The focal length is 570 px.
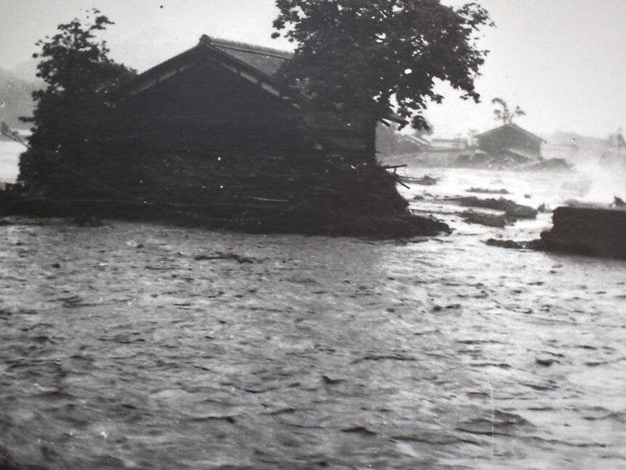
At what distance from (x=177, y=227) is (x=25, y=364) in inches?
357

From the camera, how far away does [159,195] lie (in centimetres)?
1409

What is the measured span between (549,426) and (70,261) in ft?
22.7

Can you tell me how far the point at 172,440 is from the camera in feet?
9.45

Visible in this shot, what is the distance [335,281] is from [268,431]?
4524 millimetres

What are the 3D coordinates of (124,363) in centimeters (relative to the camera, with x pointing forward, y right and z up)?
(403, -134, -92)

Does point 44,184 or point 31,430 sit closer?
point 31,430

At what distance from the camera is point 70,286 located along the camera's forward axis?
6.51 meters

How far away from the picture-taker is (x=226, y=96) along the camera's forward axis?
15653 millimetres

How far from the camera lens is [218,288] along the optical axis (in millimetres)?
6756

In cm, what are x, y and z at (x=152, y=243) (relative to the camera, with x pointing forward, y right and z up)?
(1037, -294, -15)

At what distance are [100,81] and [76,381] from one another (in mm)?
14087

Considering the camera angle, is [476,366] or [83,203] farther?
[83,203]

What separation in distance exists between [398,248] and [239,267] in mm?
3953

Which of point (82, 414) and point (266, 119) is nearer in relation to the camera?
point (82, 414)

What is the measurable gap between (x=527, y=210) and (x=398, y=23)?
919 cm

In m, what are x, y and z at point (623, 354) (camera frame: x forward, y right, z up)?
(4.66, 2.56, -0.99)

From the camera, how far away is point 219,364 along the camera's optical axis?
13.4 feet

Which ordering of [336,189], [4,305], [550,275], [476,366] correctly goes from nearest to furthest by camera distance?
[476,366]
[4,305]
[550,275]
[336,189]

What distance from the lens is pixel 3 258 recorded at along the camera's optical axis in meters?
8.21

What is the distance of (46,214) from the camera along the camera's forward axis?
45.6 ft

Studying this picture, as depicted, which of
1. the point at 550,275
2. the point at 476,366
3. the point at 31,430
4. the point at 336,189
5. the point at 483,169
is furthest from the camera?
the point at 483,169

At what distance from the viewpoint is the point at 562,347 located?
4856 mm
